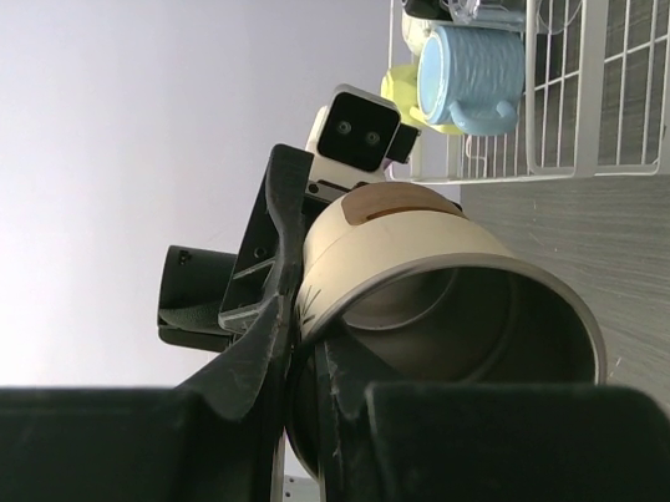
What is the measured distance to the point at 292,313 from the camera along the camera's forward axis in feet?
0.44

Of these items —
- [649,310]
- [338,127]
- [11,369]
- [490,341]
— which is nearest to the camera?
[490,341]

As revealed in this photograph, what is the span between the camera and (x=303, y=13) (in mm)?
804

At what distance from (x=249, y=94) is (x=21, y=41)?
37.8 centimetres

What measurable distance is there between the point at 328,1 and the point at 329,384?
33.25 inches

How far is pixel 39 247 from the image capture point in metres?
0.81

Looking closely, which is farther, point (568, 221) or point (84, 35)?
point (84, 35)

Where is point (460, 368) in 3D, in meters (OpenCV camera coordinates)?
(0.040, 0.038, 0.160)

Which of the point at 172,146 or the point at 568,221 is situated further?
the point at 172,146

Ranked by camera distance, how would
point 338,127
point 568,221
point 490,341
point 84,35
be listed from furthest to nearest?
1. point 84,35
2. point 568,221
3. point 338,127
4. point 490,341

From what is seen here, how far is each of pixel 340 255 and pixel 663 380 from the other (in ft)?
1.24

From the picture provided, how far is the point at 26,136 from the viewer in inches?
30.84

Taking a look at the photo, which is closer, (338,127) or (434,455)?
(434,455)

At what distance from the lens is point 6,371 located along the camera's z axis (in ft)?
2.76

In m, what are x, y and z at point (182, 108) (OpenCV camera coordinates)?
(-0.256, -0.238, 0.806)

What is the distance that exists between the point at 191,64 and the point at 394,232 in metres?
0.78

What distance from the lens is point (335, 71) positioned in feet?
2.70

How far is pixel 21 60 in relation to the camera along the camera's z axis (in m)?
0.77

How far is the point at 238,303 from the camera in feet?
0.74

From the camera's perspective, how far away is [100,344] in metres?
0.85

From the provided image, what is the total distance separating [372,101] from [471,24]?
0.724 feet

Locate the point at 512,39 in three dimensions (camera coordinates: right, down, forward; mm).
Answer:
(178, -212, 496)
